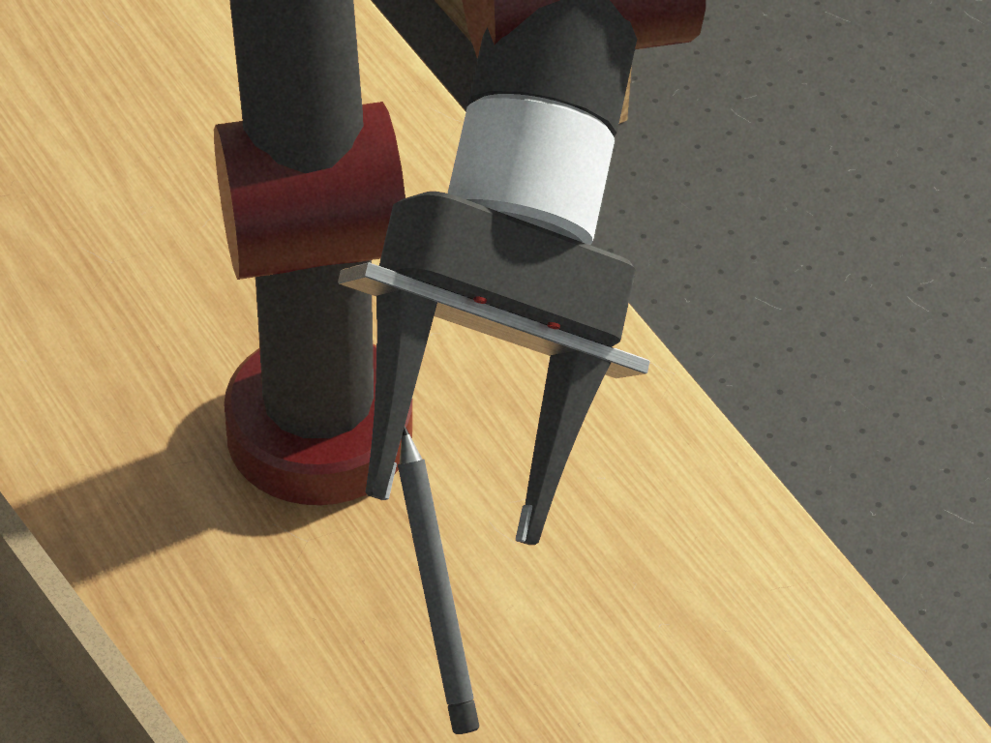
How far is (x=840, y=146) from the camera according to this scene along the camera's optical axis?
2.619 m

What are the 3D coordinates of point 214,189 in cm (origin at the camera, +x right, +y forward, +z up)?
(-17.1, 169.2, 11.1)

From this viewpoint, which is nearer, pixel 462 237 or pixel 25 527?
pixel 462 237

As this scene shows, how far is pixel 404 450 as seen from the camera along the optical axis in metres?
1.068

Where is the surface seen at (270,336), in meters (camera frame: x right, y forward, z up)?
(-0.119, 1.472, 0.019)

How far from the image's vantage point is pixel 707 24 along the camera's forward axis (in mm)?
2727

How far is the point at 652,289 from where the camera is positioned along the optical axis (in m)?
2.493

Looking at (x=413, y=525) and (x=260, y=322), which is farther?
(x=260, y=322)

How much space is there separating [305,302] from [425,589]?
393 millimetres

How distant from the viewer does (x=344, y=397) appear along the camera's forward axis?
150.0 cm

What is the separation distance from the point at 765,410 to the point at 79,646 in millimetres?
1115

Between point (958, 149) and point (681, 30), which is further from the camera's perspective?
point (958, 149)

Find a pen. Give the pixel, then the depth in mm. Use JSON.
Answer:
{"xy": [436, 588], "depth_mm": 1066}

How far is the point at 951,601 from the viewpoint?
2.274m

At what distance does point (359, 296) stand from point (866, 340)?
3.555ft

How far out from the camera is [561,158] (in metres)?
1.080

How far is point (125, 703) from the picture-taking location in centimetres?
135.7

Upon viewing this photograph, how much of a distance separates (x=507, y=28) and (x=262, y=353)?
440mm
